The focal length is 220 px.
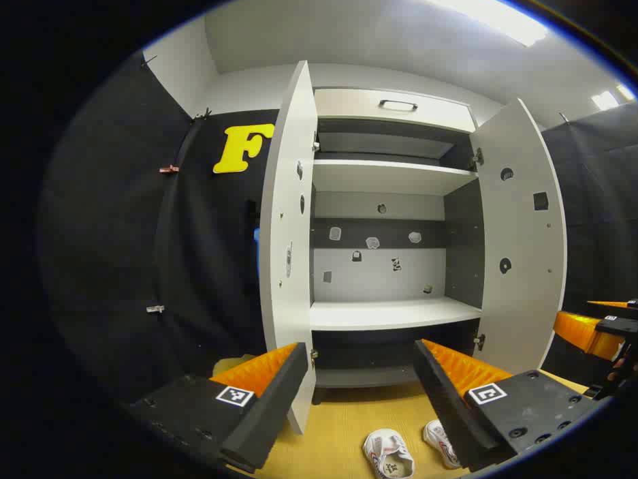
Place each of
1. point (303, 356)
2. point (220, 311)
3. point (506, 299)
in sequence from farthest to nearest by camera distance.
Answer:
point (220, 311) → point (506, 299) → point (303, 356)

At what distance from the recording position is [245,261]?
85.3 centimetres

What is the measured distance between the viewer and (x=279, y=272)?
284 millimetres

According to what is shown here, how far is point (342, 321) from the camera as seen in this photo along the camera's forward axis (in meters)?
0.512

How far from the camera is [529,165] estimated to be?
280 mm

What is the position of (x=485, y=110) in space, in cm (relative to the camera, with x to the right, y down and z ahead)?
(113.1, -109.0, 94.8)

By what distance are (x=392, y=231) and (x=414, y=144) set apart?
375mm

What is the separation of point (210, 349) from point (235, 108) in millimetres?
1405

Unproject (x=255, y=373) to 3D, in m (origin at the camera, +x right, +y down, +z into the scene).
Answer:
(-0.041, 0.087, 0.101)

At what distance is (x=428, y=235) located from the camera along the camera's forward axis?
73.8 centimetres

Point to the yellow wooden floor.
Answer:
(338, 430)

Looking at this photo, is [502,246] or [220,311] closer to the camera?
[502,246]

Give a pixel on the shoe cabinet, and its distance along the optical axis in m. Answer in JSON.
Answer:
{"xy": [393, 178], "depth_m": 0.631}

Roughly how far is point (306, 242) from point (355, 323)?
0.254 metres

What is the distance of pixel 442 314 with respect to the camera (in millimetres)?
491

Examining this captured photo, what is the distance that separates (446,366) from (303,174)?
1.377 ft

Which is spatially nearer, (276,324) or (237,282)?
(276,324)

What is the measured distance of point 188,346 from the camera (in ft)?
2.615

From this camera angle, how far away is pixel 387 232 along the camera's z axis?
0.760 metres

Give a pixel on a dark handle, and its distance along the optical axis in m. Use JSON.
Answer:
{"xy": [398, 104], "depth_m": 0.511}
